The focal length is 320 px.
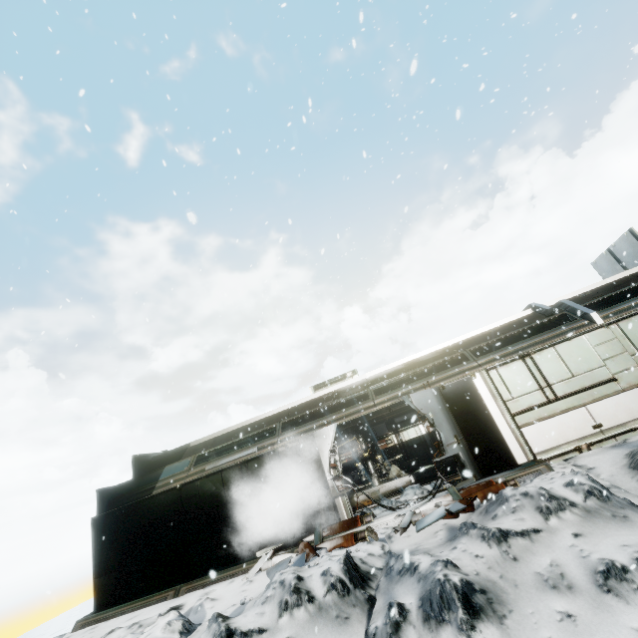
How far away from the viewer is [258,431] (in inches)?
473

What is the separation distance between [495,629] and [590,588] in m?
1.38

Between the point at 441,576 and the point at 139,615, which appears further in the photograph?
the point at 139,615

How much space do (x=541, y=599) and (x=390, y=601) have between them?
6.81 feet

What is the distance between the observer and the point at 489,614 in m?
4.36

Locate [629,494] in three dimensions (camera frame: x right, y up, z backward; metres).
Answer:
(6.02, -3.41, -6.18)

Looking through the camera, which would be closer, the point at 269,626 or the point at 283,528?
the point at 269,626

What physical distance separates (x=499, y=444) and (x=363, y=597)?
5.85m

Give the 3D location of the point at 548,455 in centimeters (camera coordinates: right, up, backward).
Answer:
(626, -371, -870)

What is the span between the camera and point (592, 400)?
8852mm

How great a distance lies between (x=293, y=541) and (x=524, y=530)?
6.29m

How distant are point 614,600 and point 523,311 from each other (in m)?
10.8

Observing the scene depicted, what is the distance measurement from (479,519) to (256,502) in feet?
21.6

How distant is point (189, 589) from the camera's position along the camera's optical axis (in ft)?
29.9

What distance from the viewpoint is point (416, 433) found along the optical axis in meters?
17.3

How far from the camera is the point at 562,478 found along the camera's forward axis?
6.32 m

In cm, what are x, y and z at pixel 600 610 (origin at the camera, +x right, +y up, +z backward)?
(354, -367, -401)

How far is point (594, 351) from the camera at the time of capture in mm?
9227

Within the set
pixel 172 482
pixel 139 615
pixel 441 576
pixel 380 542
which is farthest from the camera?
pixel 172 482

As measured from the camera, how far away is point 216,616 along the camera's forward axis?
571cm

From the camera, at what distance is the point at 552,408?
29.6ft

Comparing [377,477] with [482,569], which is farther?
[377,477]

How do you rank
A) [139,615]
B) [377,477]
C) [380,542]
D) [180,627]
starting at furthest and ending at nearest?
[377,477] > [139,615] > [380,542] > [180,627]
